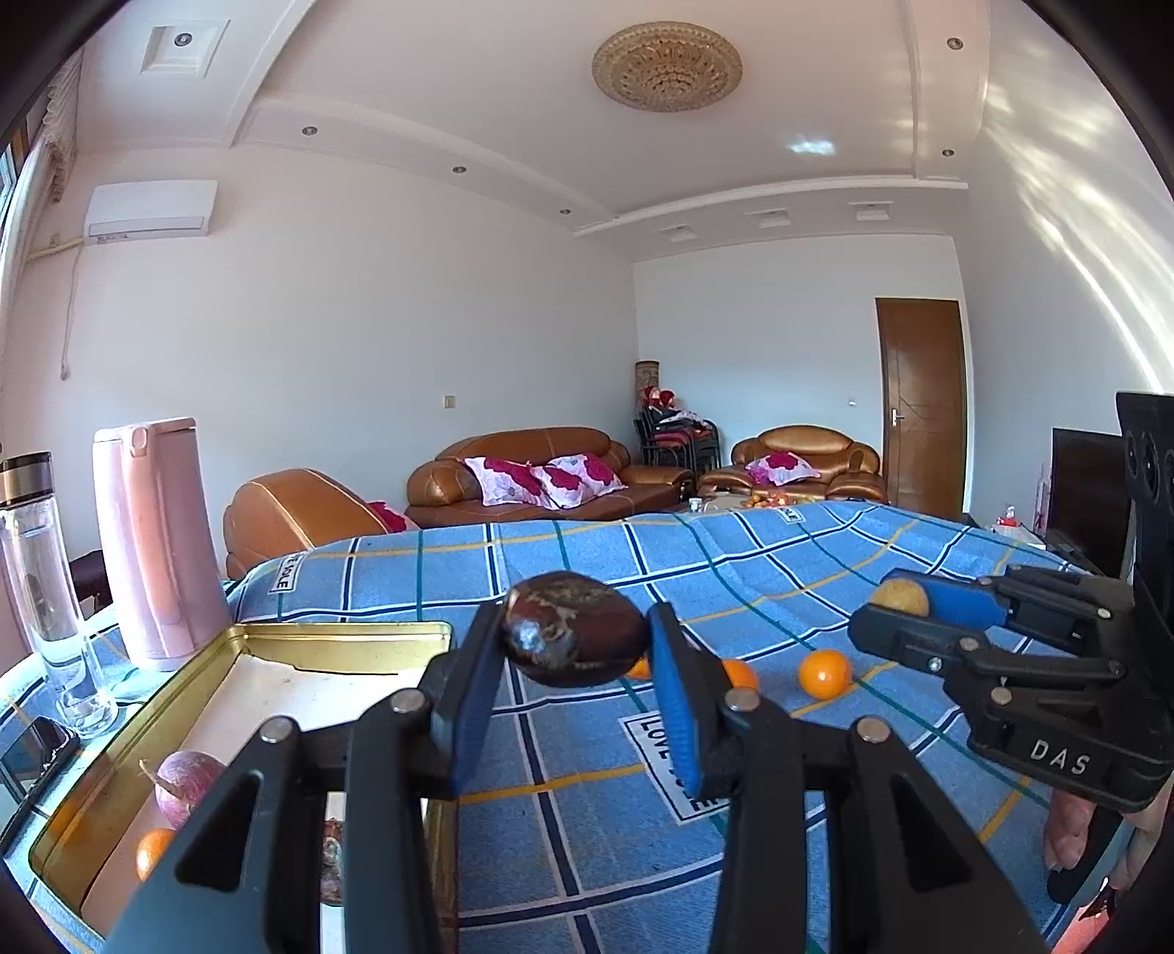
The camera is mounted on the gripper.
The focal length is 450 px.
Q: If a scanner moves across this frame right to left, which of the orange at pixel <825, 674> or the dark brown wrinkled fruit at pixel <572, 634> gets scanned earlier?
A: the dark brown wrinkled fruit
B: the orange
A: B
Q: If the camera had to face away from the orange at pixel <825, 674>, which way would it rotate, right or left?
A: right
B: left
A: B
